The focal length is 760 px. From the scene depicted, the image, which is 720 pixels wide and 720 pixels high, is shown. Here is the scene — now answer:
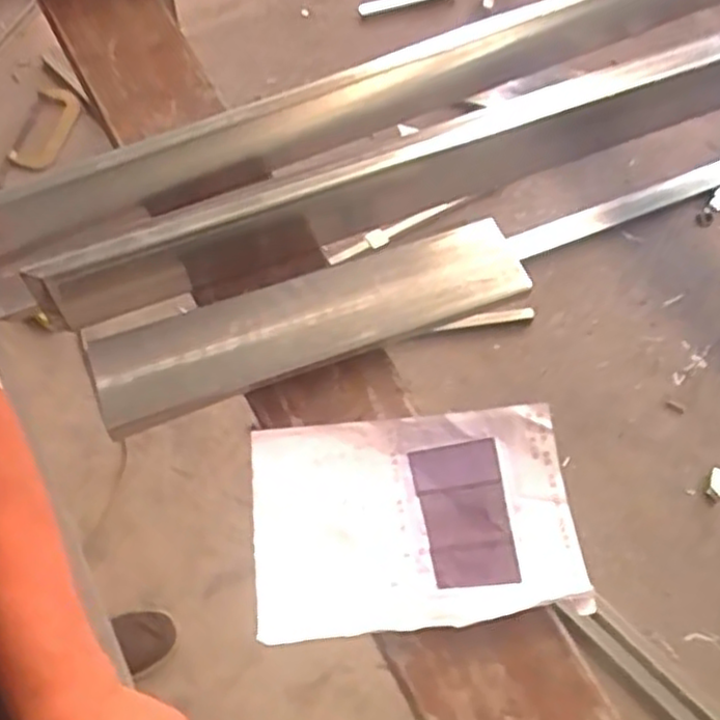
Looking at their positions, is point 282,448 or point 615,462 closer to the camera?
point 282,448

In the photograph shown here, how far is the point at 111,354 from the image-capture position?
2.475 feet

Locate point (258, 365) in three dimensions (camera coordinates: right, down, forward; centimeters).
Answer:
(-10.1, 0.6, 76.3)

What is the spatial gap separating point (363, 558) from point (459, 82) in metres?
0.695

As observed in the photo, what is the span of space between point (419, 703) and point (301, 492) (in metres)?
0.215

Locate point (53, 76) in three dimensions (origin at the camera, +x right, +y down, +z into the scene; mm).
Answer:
(-882, -816, 2192)

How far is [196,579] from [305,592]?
0.810 metres

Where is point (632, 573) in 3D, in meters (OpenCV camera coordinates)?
(0.513, 0.402, 1.436)

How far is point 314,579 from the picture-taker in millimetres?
689

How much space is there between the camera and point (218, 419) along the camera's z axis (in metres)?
1.583

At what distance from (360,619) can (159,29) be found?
847 mm

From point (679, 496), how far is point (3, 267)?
1322 millimetres

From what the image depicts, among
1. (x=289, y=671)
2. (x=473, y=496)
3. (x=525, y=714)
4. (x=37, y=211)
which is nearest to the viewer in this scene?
(x=525, y=714)

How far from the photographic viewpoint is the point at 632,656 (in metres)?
1.365

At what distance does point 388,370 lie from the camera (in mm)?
803

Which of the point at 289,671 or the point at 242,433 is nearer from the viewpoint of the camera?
the point at 289,671

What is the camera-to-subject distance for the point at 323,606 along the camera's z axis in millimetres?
674

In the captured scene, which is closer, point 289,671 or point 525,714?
point 525,714

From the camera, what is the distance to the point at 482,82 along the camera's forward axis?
1059mm

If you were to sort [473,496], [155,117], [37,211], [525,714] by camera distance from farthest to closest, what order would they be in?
[155,117], [37,211], [473,496], [525,714]

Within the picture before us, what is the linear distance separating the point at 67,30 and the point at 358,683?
3.711ft

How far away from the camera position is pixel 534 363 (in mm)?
1598

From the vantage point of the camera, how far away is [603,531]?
145.9 cm
